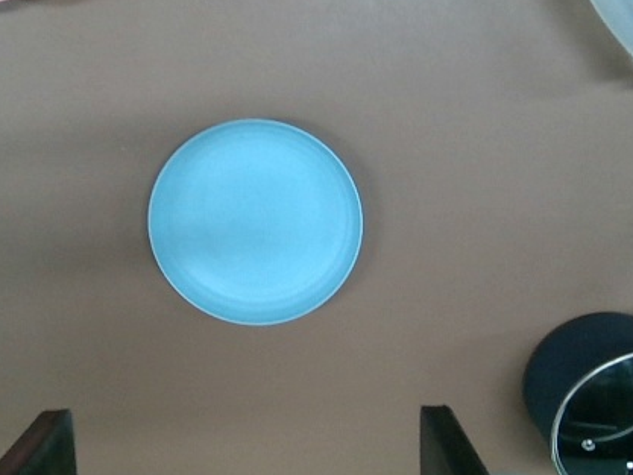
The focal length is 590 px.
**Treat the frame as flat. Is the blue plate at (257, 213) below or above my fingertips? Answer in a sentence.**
The blue plate at (257, 213) appears above the fingertips in the frame.

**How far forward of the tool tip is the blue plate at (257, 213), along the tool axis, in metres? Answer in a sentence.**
Moving straight along its axis, the tool tip reaches the level of the blue plate at (257, 213) after 0.406 m.

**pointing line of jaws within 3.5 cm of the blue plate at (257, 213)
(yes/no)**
Yes.

